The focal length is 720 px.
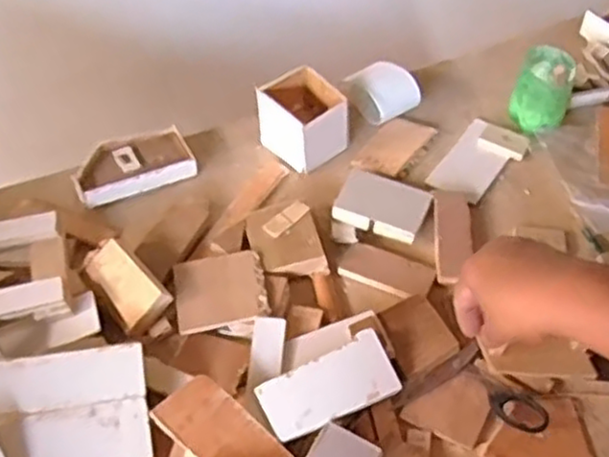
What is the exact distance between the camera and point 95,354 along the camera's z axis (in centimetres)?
55.8

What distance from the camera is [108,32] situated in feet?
3.977

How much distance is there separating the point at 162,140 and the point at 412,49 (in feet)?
2.172

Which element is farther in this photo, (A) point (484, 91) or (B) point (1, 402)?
(A) point (484, 91)

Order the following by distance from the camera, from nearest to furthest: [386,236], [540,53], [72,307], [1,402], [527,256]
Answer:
[527,256]
[1,402]
[72,307]
[386,236]
[540,53]

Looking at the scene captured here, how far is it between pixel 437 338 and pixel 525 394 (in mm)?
85

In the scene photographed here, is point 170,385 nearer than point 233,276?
Yes

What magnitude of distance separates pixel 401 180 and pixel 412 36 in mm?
613

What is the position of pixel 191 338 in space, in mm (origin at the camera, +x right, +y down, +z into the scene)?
(-90, 92, 605)

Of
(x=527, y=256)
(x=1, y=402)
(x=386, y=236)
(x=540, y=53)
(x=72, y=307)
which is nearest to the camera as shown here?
(x=527, y=256)

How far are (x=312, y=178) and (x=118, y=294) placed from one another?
0.229 m

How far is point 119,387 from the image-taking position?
1.786 ft

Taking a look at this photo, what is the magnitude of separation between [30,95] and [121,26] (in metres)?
0.182

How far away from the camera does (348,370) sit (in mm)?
545

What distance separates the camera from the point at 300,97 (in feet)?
2.572

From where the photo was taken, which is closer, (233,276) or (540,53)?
(233,276)

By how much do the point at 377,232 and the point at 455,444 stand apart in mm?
218

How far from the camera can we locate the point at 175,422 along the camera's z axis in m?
0.517

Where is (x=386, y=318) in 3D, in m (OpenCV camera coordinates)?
(0.072, 0.077, 0.604)

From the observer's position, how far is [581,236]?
0.688 meters

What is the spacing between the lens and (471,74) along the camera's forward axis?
2.827ft

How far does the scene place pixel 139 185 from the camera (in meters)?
0.719

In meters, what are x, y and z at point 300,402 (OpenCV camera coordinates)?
(-0.001, 0.131, 0.533)
